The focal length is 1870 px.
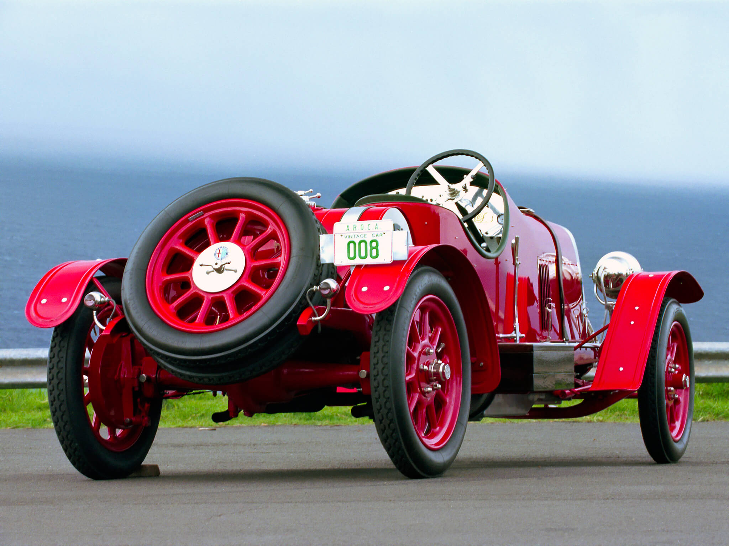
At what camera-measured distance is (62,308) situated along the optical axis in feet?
27.9

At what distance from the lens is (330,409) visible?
17.8 meters

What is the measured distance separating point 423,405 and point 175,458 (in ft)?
11.3

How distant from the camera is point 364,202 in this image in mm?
9852

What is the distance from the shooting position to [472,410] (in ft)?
33.8

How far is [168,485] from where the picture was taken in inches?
313

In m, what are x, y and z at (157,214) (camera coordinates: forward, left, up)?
(8.83, 0.98, 0.27)

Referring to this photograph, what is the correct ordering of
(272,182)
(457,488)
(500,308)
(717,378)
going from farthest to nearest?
(717,378), (500,308), (272,182), (457,488)

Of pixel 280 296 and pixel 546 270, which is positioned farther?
pixel 546 270

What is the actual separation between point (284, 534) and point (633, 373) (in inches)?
215

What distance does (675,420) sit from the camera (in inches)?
445

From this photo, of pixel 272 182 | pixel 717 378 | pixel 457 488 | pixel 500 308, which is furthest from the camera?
pixel 717 378

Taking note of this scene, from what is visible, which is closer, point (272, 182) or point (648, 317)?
point (272, 182)

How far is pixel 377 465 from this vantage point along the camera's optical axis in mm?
10375

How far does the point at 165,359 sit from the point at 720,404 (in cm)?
1010

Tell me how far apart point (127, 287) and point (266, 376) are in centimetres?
76

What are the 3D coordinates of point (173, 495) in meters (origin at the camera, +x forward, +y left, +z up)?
(6.98, 0.71, -0.83)

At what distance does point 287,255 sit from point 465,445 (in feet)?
18.1

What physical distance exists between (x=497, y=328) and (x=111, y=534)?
547 cm

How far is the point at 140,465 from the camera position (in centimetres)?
924

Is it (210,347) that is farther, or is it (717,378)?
(717,378)

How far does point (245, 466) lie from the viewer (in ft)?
34.0

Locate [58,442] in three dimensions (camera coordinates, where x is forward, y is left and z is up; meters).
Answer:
(13.33, 2.18, -1.21)
